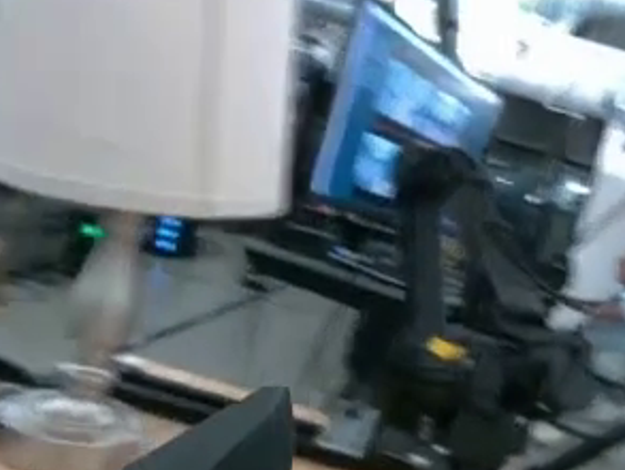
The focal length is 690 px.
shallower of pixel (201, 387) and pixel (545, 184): pixel (201, 387)
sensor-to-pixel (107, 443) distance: 0.63 m
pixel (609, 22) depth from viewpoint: 4.08 m
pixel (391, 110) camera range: 1.52 m
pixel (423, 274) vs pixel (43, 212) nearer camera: pixel (423, 274)
